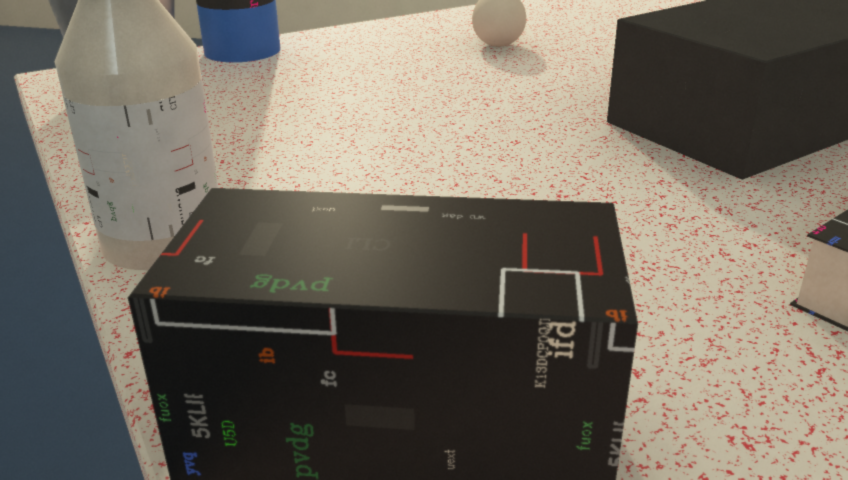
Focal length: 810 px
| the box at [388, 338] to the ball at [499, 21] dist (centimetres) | 46.0 |
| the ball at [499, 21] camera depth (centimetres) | 61.8 |
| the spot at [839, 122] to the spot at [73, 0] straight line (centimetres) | 45.9 |
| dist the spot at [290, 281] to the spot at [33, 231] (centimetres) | 202.9 |
